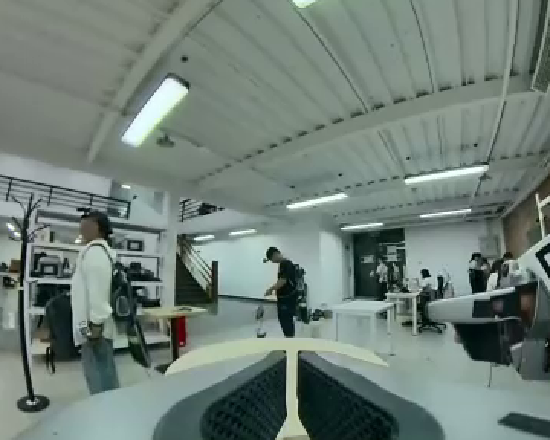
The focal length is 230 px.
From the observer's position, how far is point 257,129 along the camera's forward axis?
279.1 cm

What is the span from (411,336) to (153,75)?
4898 millimetres

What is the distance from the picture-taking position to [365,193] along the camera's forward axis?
4317mm

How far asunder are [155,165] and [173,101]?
226.1 centimetres

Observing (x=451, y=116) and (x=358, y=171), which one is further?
(x=358, y=171)

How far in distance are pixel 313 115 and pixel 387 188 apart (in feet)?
7.716

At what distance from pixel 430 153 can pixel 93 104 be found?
4.351 m

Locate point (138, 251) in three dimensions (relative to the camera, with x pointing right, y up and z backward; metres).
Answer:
(-1.959, -0.422, -3.062)

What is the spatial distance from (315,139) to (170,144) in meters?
1.677

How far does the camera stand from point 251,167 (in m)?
3.455

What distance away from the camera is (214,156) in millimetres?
3445

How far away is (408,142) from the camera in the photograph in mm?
2857

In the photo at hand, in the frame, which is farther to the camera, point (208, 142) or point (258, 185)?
point (258, 185)

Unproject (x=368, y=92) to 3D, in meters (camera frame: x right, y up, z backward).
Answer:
(0.916, 1.293, -2.077)

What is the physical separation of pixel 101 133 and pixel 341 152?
10.188 feet

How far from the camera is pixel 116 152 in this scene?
121.89 inches

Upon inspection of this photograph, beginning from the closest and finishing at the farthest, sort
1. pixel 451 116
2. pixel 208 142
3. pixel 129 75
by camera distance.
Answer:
pixel 129 75
pixel 451 116
pixel 208 142

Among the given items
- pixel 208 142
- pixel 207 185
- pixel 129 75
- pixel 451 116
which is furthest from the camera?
pixel 207 185

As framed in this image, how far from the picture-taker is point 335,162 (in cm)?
358.4

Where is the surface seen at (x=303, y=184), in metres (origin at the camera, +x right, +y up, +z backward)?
(0.541, 0.699, -4.442)

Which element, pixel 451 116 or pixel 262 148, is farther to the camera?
pixel 262 148

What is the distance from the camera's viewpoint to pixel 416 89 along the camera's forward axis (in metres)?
1.926

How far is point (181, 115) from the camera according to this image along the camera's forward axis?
2.482 m
